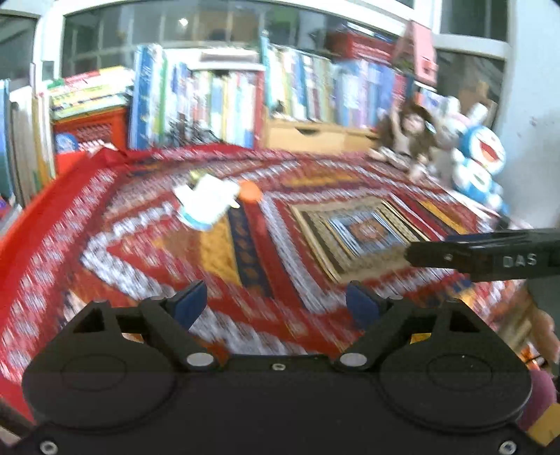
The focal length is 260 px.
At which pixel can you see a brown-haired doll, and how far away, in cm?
(407, 137), 71.8 cm

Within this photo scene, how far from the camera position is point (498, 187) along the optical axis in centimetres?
57.6

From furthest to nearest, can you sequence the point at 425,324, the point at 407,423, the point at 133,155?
the point at 133,155 → the point at 425,324 → the point at 407,423

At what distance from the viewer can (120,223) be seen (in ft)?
1.118

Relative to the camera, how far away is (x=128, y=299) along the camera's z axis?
230 mm

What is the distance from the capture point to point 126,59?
0.679 metres

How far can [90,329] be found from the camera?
0.228ft

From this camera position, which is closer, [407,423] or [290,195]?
[407,423]

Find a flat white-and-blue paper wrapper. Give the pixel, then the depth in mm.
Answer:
[207, 201], 395 mm

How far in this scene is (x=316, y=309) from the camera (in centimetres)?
25.8

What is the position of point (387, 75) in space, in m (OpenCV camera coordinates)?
(0.365, -0.483, 0.722)

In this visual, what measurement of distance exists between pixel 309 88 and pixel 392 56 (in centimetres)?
35.2

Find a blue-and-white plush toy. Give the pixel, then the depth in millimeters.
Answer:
(481,164), 571 millimeters

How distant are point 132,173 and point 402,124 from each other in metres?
0.767

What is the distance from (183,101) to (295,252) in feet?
1.696

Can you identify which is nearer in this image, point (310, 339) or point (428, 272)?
point (310, 339)

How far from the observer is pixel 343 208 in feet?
1.519

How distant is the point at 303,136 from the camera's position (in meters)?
0.706

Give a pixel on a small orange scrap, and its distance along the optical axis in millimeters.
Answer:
[250,190], 450 millimeters

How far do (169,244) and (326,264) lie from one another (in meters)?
0.202

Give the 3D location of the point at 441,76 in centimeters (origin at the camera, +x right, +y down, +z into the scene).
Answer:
(69.1, -61.0, 81.8)
